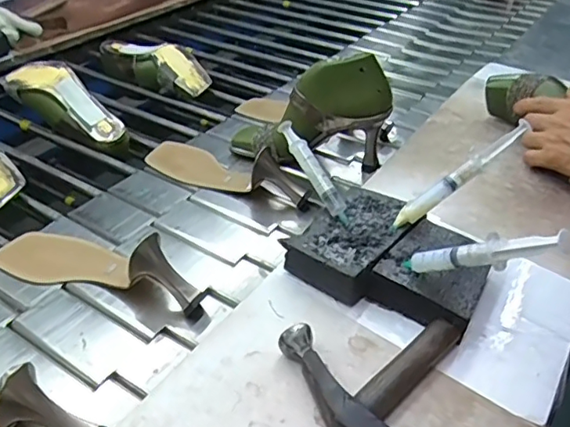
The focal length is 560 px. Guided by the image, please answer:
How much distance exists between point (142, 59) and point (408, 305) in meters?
0.69

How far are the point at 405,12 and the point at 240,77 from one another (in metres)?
0.60

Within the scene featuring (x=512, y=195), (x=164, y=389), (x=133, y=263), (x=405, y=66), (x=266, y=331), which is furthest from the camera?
(x=405, y=66)

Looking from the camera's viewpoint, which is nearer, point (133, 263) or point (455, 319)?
point (455, 319)

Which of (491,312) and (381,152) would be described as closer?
(491,312)

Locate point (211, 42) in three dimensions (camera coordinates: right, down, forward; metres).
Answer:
(-0.153, -0.357, 1.177)

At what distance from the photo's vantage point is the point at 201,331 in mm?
543

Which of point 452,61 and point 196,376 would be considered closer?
point 196,376

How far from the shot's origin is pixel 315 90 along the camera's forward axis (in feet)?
2.33

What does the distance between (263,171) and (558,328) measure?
36.9 cm

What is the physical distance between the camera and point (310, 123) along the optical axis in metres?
0.74

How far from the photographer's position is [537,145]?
658mm

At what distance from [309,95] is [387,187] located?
0.537ft

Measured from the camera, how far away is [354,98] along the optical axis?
71.3 centimetres

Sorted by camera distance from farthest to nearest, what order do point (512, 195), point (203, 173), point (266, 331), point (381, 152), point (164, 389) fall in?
1. point (381, 152)
2. point (203, 173)
3. point (512, 195)
4. point (266, 331)
5. point (164, 389)

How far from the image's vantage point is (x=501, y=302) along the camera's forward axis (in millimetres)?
498

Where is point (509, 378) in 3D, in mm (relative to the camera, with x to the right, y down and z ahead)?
(173, 127, 433)

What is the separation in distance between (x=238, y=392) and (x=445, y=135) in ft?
1.55

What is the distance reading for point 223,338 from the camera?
1.498ft

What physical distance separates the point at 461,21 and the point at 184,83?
0.76 metres

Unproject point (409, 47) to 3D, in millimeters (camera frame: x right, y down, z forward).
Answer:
(267, -356, 1204)

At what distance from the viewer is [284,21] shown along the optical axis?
1.30 m

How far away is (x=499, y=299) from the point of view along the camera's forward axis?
50.0 cm
